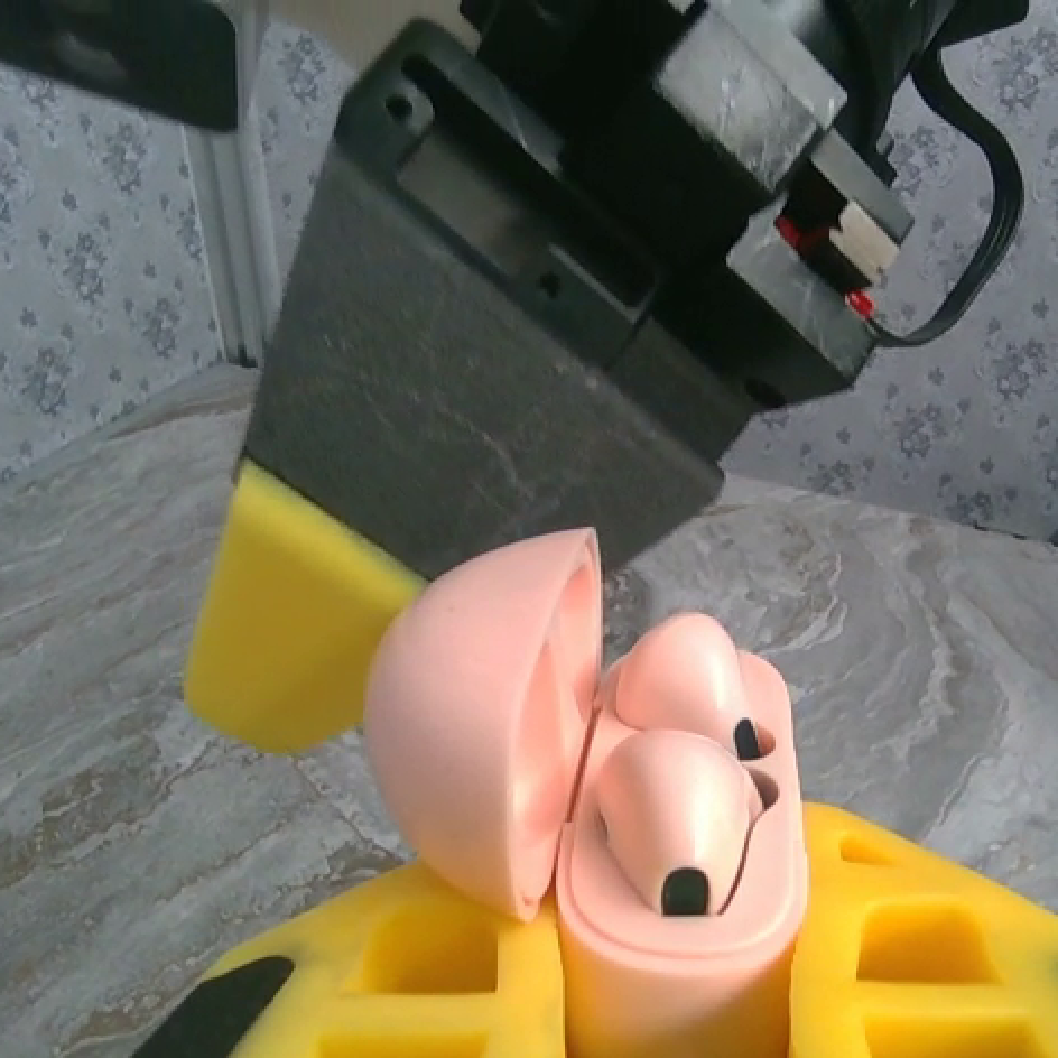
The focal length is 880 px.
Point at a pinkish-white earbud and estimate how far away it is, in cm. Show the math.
Location: (678, 805)
Edge pixels: (643, 900), (698, 736)
Size in the image = sqrt((698 - 643)**2 + (900 - 736)**2) = 173 px
Real size ~ 1.3 cm
Depth = focal length * real size / size in the image = 880 * 1.3 / 173 = 6.6 cm
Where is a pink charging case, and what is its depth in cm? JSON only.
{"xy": [494, 718], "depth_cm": 6.2}
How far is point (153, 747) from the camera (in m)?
0.407
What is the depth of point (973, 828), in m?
0.419
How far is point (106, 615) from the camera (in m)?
0.475
